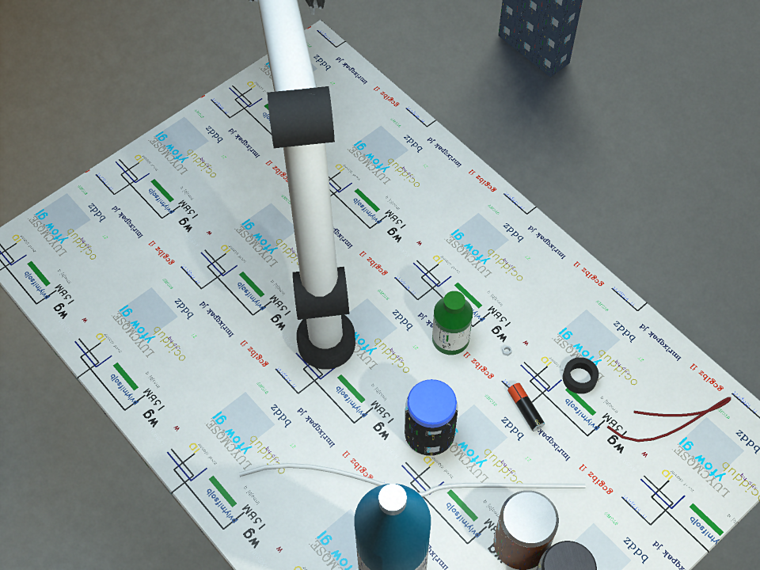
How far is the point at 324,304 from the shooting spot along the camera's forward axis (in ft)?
4.843

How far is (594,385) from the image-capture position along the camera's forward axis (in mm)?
1593

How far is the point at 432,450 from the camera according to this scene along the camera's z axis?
152.7cm

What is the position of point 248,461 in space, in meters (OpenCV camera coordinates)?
(-0.184, 0.246, 1.547)

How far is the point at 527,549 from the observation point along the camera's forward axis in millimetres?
1384

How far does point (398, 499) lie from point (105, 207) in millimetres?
812

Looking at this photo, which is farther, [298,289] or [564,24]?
[564,24]

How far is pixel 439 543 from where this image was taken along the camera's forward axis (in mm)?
1486

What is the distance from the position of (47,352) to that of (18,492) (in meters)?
0.337

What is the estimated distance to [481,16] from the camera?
3075mm

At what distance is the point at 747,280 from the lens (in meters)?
2.643

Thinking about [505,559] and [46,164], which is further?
[46,164]

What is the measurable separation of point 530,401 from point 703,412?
0.813 feet

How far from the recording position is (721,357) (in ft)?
8.338

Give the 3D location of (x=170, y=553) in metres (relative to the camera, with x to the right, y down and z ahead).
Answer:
(-0.440, 0.565, 2.325)

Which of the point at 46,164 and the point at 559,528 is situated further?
the point at 46,164

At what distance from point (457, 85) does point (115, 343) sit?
61.68 inches
